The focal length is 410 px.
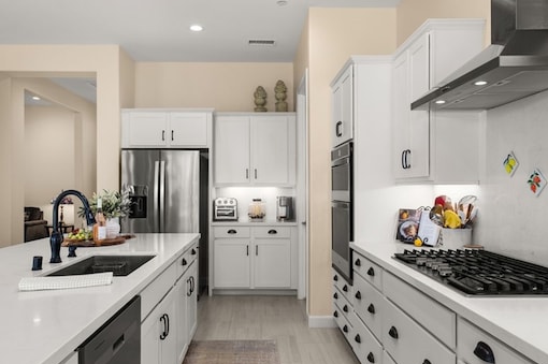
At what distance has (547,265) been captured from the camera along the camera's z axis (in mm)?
1936

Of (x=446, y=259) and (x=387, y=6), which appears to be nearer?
(x=446, y=259)

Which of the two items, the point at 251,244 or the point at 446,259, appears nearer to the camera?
the point at 446,259

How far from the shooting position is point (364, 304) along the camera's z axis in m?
2.65

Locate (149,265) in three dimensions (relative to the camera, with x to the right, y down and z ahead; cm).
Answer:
(-60, 41, 197)

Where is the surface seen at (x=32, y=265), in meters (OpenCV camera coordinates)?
(-1.07, 0.37, 1.79)

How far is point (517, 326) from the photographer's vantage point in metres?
1.16

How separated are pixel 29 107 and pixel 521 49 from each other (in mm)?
8886

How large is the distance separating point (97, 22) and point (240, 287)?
3298 millimetres

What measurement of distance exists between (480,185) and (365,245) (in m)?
0.83

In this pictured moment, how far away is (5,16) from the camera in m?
4.05

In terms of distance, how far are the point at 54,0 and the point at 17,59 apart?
1.49 meters

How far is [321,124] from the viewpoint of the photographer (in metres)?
3.90

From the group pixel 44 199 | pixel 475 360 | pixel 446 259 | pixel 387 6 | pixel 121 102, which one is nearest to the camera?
pixel 475 360

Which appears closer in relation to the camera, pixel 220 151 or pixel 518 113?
pixel 518 113

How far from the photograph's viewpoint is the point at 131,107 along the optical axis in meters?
5.33

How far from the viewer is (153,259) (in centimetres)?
218

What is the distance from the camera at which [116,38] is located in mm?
4652

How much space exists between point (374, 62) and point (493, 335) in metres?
2.38

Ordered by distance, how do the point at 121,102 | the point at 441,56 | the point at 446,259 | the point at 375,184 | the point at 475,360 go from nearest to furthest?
the point at 475,360 < the point at 446,259 < the point at 441,56 < the point at 375,184 < the point at 121,102

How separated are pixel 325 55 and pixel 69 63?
302 cm

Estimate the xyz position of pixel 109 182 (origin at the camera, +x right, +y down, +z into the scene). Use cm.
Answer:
(-194, 0, 481)

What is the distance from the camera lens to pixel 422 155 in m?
2.63
